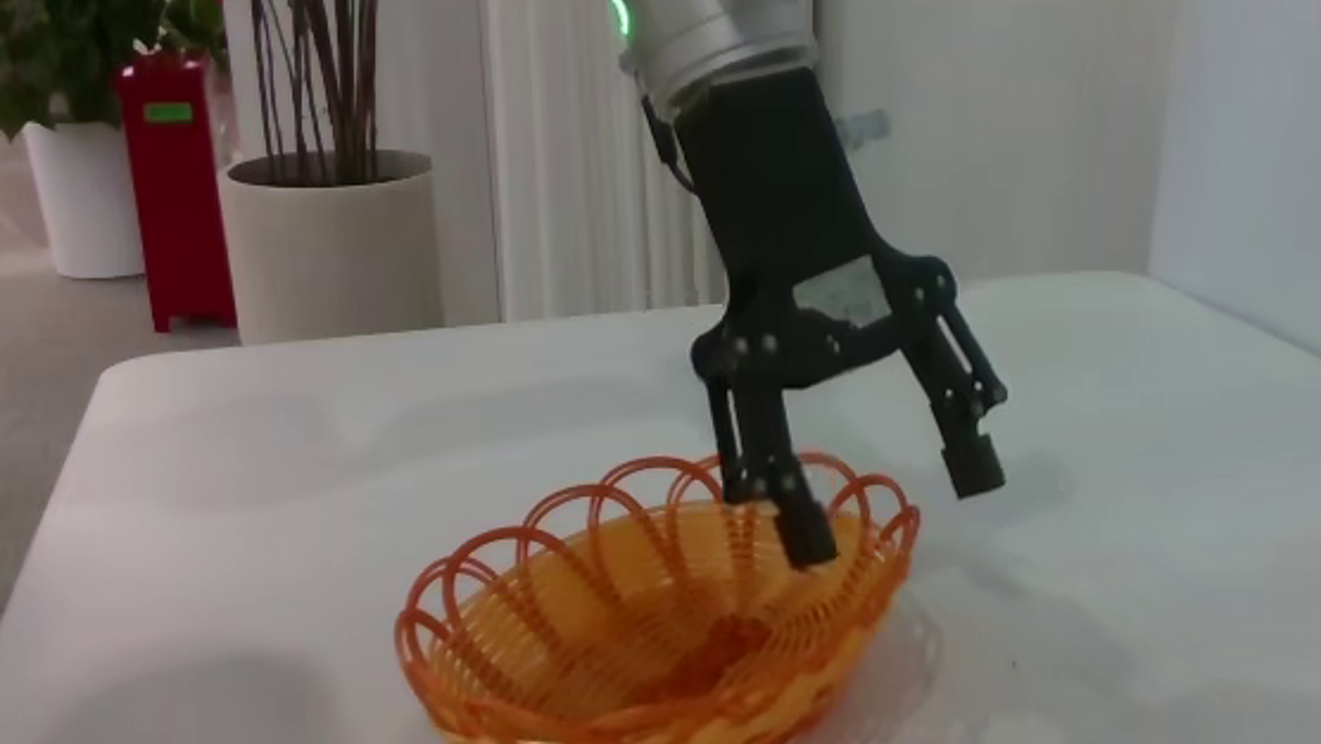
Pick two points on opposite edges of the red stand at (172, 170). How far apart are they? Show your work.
True size ≈ 57.0 cm
Edges: (159, 53), (191, 325)
Size in pixels = √((191 − 159)² + (325 − 53)²) = 274 px
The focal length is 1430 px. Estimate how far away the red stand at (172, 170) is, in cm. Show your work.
Distance = focal length × true size ÷ size in pixels = 1430 × 57.0 ÷ 274 = 297.5 cm
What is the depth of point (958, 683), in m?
0.440
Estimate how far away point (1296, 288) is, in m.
0.757
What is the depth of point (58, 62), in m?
3.005
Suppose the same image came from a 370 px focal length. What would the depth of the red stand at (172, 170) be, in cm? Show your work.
Distance = focal length × true size ÷ size in pixels = 370 × 57.0 ÷ 274 = 77.0 cm
